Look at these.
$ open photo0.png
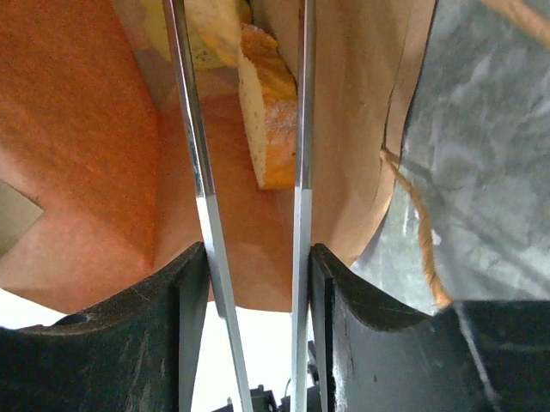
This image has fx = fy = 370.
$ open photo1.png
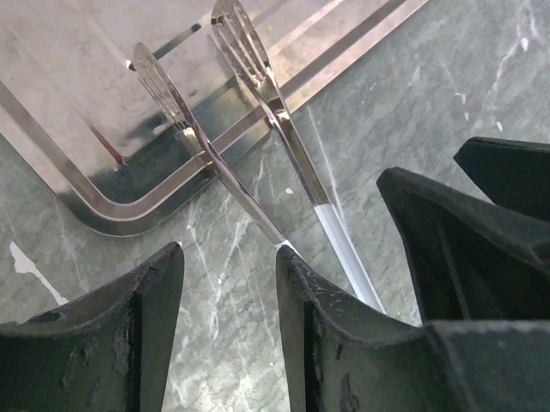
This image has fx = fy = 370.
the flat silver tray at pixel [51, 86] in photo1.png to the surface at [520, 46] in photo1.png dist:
0.364 meters.
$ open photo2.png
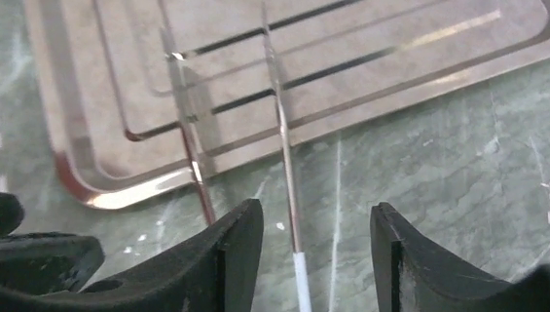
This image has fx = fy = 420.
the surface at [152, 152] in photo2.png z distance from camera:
0.279 meters.
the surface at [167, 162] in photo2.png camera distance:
0.276 meters.
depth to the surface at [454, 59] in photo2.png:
0.261 meters.
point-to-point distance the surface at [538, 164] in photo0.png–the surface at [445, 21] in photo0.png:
0.046 meters.
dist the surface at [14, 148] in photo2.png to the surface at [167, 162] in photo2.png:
0.103 meters.
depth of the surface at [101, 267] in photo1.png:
0.228 meters.
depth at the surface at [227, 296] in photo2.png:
0.110 meters.
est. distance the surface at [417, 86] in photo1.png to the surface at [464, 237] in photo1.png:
0.206 meters.
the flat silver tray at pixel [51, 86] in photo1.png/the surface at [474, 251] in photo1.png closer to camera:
The surface at [474, 251] in photo1.png.
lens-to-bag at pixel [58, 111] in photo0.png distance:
0.217 meters.
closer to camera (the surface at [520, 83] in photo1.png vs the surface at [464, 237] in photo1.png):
The surface at [464, 237] in photo1.png.
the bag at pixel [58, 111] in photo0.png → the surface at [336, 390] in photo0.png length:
0.216 meters.
